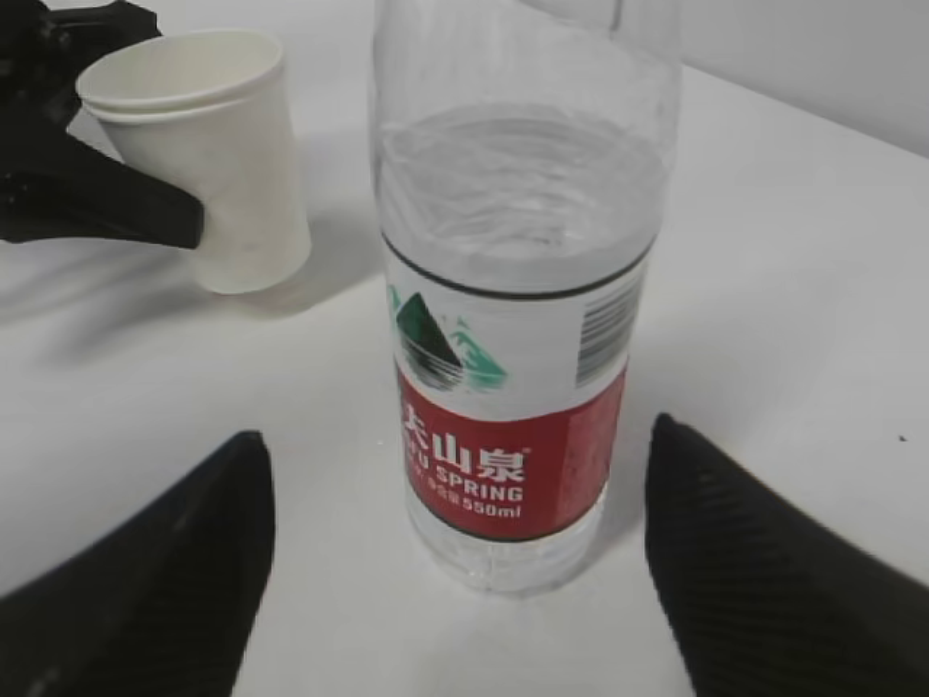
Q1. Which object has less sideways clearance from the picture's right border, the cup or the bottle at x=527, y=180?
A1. the bottle

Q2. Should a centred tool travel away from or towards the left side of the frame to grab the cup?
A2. towards

